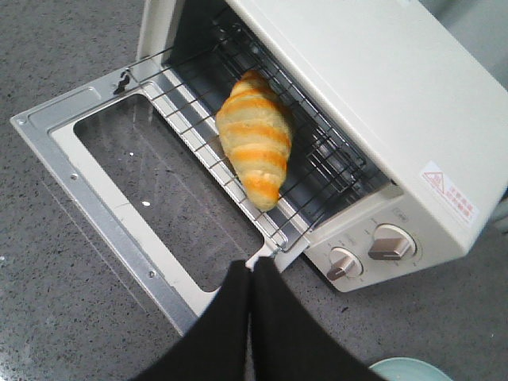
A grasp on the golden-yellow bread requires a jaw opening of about 71 millimeters.
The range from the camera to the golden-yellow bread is 379 millimeters.
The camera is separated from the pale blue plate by 432 millimeters.
